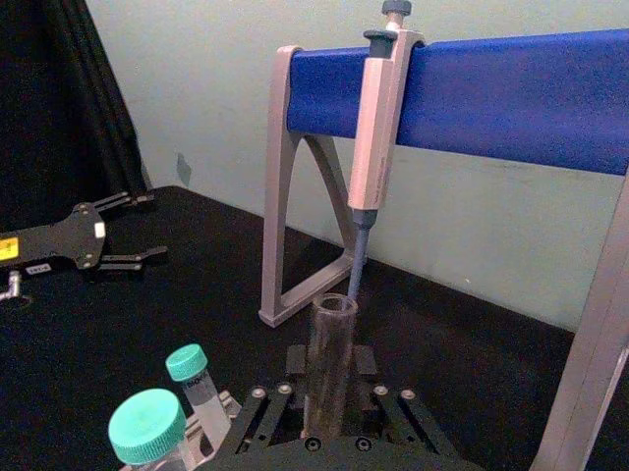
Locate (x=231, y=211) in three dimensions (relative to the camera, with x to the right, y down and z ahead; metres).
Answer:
(-0.148, -0.045, 0.714)

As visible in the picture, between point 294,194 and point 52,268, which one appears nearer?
point 52,268

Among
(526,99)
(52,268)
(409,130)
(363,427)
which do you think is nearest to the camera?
(363,427)

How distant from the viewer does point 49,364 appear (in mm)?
399

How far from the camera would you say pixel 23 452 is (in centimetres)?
31.2

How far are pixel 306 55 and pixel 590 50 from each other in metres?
0.208

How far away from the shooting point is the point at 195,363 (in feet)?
0.725

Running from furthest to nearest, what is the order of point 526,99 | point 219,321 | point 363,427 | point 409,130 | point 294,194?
point 294,194
point 219,321
point 409,130
point 526,99
point 363,427

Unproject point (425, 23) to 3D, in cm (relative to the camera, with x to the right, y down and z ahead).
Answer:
(10.4, -19.6, 35.2)

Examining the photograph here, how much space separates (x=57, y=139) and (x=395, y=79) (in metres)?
0.875

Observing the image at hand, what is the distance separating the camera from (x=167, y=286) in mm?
512

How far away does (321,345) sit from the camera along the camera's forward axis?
140 mm

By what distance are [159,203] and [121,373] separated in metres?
0.474

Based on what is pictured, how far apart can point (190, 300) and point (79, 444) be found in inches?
7.55

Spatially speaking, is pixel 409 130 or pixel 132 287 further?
pixel 132 287

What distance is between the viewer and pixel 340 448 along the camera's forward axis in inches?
3.88

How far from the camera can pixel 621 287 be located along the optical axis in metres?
0.195

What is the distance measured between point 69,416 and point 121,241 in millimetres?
360

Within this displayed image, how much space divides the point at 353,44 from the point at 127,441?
0.407 metres

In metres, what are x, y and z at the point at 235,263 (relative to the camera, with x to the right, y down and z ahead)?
(-0.108, 0.039, 0.548)

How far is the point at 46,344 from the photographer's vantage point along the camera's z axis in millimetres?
426

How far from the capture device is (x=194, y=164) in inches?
30.85

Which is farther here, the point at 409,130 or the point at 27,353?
the point at 27,353
